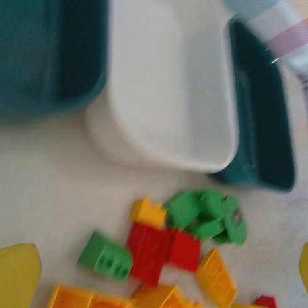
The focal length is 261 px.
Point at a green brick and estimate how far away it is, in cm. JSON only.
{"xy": [106, 257], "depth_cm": 19.3}
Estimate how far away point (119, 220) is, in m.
0.243
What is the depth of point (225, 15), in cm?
50.3
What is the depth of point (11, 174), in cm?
18.9
